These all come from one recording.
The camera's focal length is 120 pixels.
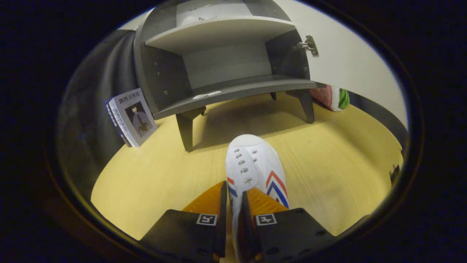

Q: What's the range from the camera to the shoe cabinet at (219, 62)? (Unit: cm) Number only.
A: 37.8
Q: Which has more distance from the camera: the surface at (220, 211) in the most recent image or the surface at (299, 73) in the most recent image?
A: surface at (299, 73) in the most recent image
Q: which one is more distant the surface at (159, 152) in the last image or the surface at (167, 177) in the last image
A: surface at (159, 152) in the last image
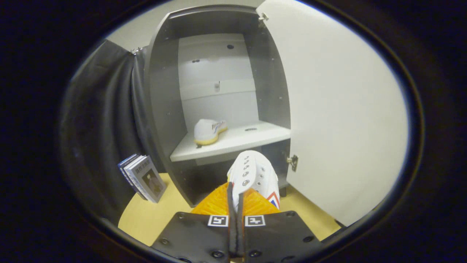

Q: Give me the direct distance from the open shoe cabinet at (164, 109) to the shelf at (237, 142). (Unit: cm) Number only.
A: 21.0
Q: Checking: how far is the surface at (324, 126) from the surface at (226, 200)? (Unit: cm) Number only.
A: 24.5
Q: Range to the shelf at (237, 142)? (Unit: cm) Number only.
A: 28.9
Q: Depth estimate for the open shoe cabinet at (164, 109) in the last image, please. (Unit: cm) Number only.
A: 25.6
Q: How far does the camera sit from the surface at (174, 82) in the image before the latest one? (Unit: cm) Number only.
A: 27.5
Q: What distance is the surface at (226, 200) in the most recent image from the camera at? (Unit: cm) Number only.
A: 10.2
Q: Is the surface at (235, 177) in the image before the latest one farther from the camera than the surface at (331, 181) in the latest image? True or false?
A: False
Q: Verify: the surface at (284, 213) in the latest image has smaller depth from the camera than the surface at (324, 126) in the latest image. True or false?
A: True
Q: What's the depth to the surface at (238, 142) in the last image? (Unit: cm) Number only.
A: 29.2
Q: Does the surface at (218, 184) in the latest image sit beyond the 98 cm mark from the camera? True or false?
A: False
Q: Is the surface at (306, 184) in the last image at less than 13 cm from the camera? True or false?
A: False
